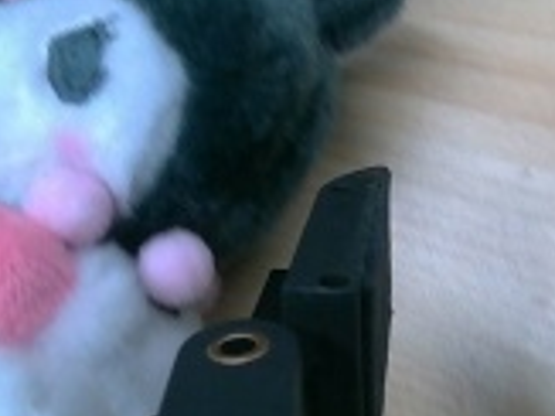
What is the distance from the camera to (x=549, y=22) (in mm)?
153

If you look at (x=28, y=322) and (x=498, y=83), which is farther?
(x=498, y=83)

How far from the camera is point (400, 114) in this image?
0.149 meters

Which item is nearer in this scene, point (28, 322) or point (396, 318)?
point (28, 322)

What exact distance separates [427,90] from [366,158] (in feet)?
0.066

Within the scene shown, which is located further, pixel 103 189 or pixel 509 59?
pixel 509 59

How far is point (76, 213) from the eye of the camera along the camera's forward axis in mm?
98

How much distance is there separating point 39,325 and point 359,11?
70mm

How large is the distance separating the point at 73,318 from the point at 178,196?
2.1 centimetres

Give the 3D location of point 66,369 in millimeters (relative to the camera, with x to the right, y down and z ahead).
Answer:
(-23, 18, 90)

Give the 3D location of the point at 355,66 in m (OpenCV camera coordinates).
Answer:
(0.017, -0.030, 0.156)

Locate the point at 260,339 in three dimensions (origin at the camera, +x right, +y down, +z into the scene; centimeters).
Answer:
(-0.1, 1.2, 7.2)

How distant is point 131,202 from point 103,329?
1.7 cm

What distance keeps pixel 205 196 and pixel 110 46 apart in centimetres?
2.3

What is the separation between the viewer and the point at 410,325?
129 mm

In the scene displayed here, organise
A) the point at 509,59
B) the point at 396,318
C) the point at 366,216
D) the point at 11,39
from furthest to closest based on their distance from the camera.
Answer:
1. the point at 509,59
2. the point at 396,318
3. the point at 11,39
4. the point at 366,216

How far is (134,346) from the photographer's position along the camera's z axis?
0.303ft

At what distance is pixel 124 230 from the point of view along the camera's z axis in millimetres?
103

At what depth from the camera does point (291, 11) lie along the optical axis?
0.111 m

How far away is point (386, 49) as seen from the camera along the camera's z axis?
0.157 metres

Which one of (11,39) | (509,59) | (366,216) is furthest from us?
(509,59)

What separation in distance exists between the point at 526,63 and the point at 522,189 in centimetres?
3.0

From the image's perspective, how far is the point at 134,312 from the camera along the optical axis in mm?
98
